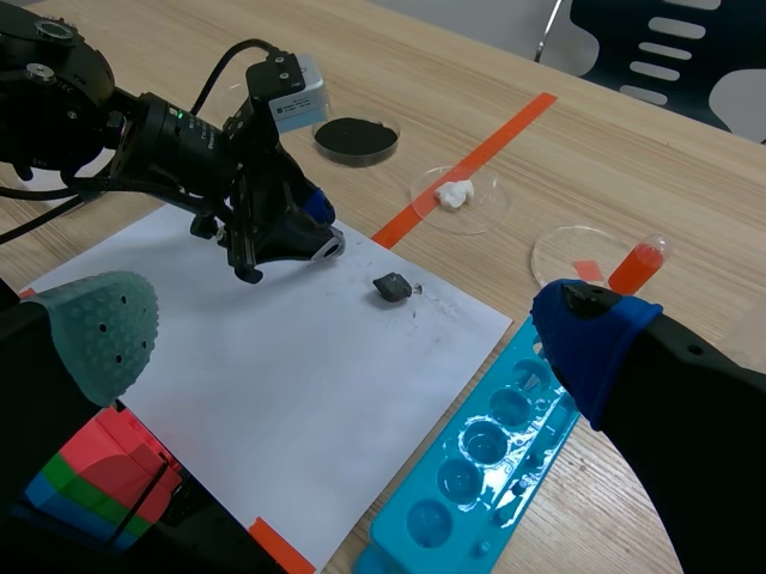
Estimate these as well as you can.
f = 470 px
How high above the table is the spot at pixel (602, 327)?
8.5 inches
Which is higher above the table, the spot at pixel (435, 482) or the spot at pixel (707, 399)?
The spot at pixel (707, 399)
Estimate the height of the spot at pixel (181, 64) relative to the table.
0.0 inches
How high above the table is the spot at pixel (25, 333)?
8.8 inches
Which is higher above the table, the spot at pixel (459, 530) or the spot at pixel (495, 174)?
The spot at pixel (459, 530)
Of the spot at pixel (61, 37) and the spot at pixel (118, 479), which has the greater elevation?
The spot at pixel (61, 37)
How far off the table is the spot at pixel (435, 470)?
1.6 inches
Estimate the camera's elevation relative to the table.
11.4 inches
